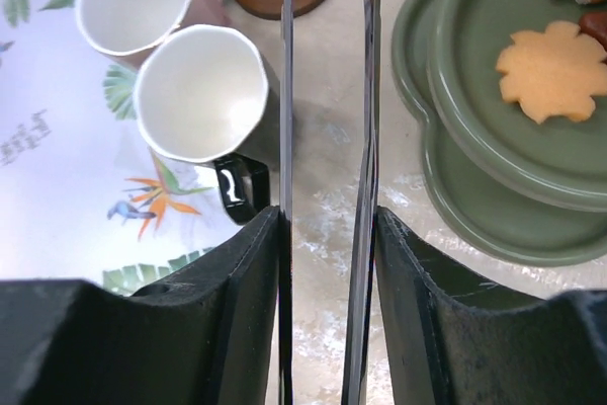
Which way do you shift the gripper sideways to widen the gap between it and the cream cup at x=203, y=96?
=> right
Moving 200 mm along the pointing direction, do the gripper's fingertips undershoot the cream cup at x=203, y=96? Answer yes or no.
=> no
